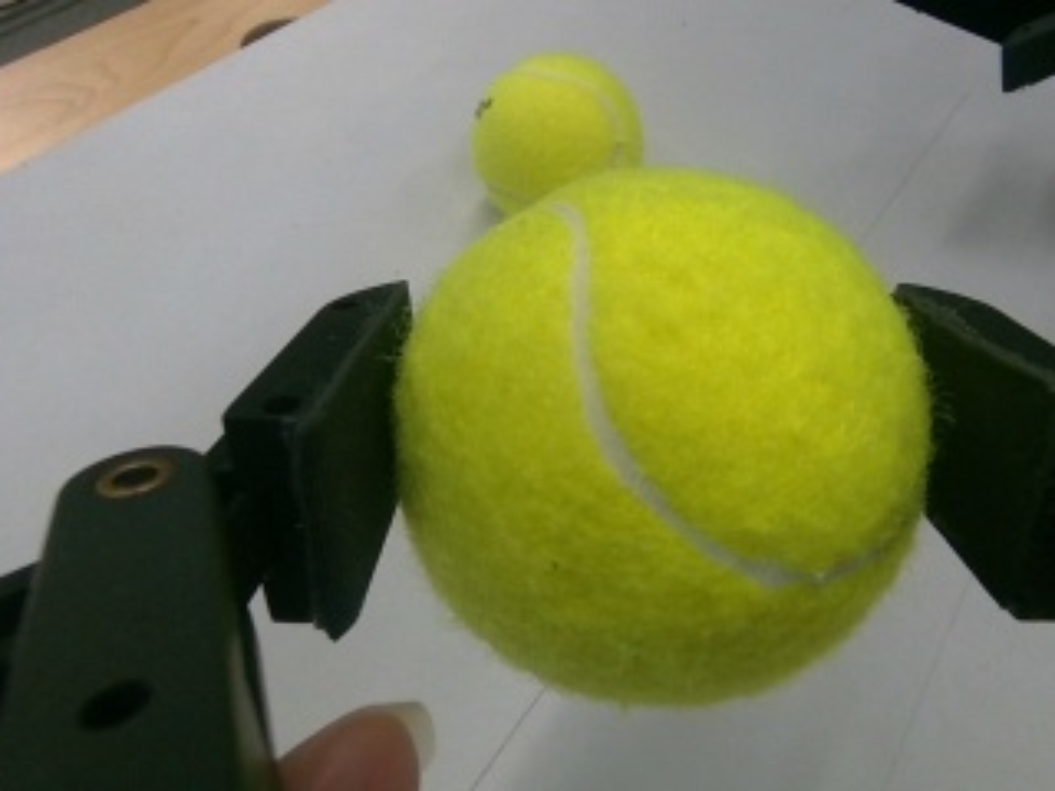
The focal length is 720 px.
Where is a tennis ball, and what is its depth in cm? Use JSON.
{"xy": [664, 390], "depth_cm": 7.5}
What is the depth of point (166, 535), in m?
0.066
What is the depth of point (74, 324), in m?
0.254
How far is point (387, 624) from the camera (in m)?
0.208
